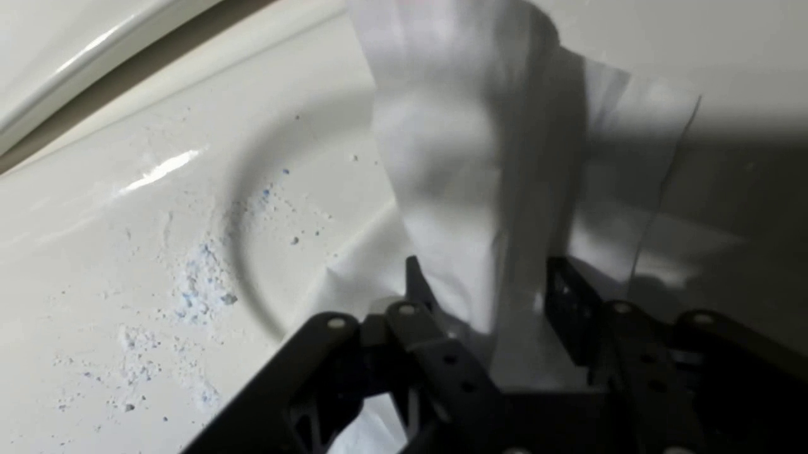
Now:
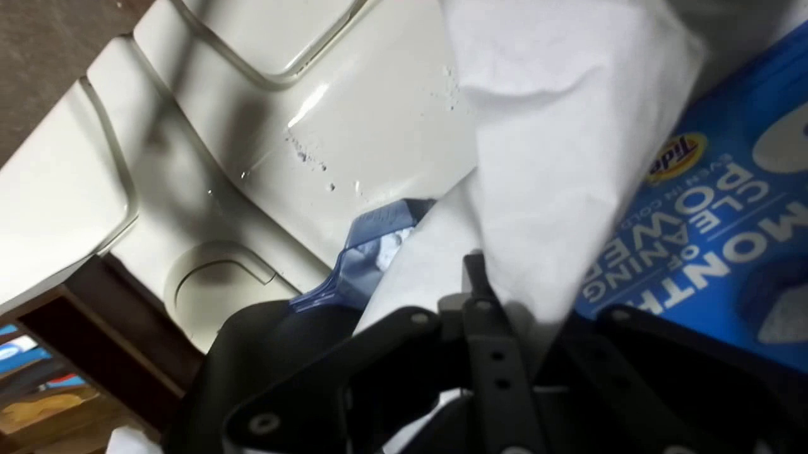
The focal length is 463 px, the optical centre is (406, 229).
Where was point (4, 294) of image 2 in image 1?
out of view
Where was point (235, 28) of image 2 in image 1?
out of view
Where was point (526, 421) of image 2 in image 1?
on the gripper
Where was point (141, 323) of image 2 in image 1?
out of view
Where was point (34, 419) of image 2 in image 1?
out of view
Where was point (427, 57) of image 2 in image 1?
[83, 308]
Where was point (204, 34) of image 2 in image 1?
out of view
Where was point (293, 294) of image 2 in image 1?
out of view
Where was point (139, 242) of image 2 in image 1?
out of view
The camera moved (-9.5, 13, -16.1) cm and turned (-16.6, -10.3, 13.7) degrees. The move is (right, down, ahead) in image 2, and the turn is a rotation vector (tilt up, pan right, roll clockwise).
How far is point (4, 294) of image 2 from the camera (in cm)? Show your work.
Same point in image 1: out of view, so can't triangulate
Depth by eye: about 44.3 cm
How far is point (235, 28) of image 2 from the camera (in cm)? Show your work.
Same point in image 1: out of view, so can't triangulate
Depth by eye: about 37.5 cm
